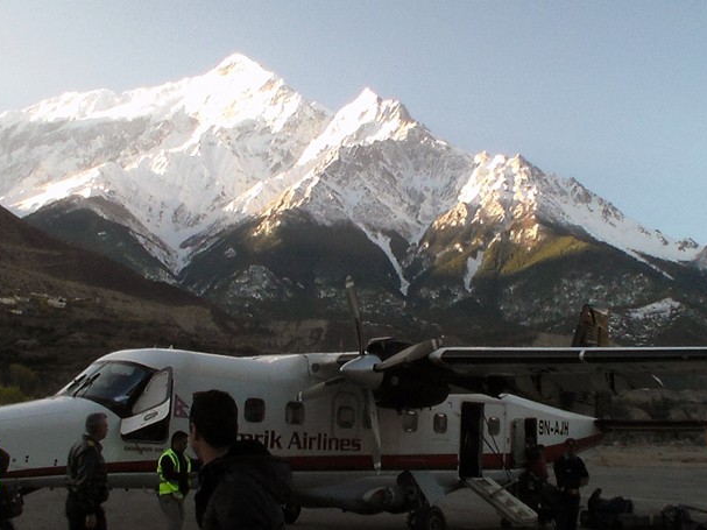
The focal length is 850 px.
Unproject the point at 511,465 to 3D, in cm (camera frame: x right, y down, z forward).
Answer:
(314, 398, 1707)

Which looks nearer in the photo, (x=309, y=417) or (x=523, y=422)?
(x=309, y=417)

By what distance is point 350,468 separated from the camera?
48.2 feet

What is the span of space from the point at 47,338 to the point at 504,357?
4205 centimetres

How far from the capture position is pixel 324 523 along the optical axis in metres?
16.8

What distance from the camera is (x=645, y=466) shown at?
1430 inches

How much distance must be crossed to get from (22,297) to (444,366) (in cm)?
5586

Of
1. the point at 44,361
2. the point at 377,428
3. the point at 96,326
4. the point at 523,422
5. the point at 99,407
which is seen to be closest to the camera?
the point at 99,407

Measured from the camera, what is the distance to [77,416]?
1179cm

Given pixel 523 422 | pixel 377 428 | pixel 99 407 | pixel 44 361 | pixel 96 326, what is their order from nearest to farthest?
pixel 99 407 → pixel 377 428 → pixel 523 422 → pixel 44 361 → pixel 96 326

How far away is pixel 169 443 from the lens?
1262 cm

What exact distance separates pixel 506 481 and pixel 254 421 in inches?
234

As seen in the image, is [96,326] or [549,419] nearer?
[549,419]

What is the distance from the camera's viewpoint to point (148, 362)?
12.9 meters

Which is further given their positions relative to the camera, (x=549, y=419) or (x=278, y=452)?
(x=549, y=419)

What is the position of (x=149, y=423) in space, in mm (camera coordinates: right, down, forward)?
(-3013, 2342, 12513)

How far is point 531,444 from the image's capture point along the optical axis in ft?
56.7

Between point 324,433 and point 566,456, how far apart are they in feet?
13.2

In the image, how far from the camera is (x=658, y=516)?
1546cm

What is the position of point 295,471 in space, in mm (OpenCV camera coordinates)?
(-972, 3437, 14200)

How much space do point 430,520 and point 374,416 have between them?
6.32 feet

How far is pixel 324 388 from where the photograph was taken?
1419cm

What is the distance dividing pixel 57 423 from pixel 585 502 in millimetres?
14406
